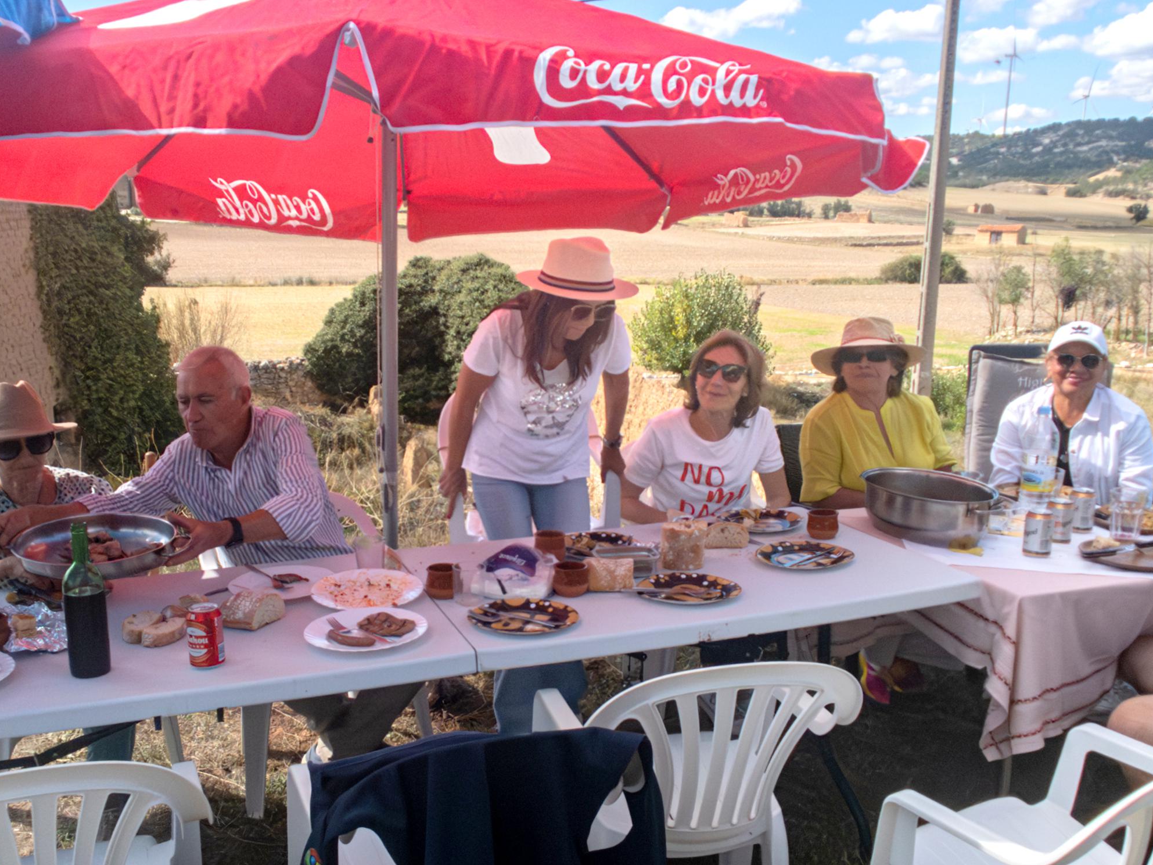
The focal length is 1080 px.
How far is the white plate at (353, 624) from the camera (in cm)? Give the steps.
Opposite edges: (304, 634), (428, 628)
Physical size ≈ 32.1 cm
Apparent size = sqrt((428 - 304)^2 + (634 - 628)^2) = 124 px
Distance = focal length * physical size / apparent size = 1080 * 32.1 / 124 = 279.6 cm
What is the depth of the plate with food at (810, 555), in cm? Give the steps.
Opposite edges: (754, 554), (854, 554)
Physical size ≈ 32.5 cm
Apparent size = 854 - 754 = 100 px
Distance = focal length * physical size / apparent size = 1080 * 32.5 / 100 = 351.0 cm
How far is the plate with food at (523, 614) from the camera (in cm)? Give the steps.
Opposite edges: (467, 616), (579, 616)
Physical size ≈ 30.1 cm
Apparent size = 579 - 467 = 112 px
Distance = focal length * physical size / apparent size = 1080 * 30.1 / 112 = 290.2 cm
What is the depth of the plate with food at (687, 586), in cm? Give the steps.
Opposite edges: (634, 589), (741, 589)
Physical size ≈ 31.3 cm
Apparent size = 741 - 634 = 107 px
Distance = focal length * physical size / apparent size = 1080 * 31.3 / 107 = 315.9 cm
